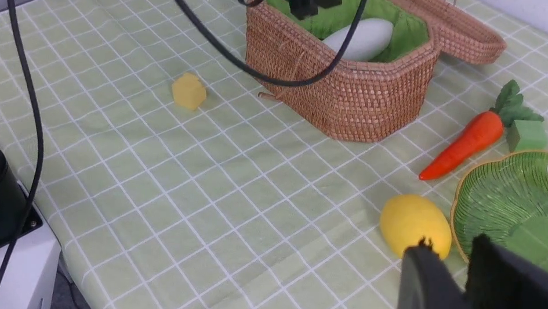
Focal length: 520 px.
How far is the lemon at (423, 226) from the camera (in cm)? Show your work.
Real span ≈ 7.2 cm
Endpoints: (379, 225), (449, 227)
Span in pixels = √((449 - 379)² + (227 - 225)²) = 70 px
Distance = focal length · real span / span in pixels = 520 · 7.2 / 70 = 53.5 cm
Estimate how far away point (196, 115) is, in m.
0.754
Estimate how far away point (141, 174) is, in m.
0.680
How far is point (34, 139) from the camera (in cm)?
73.0
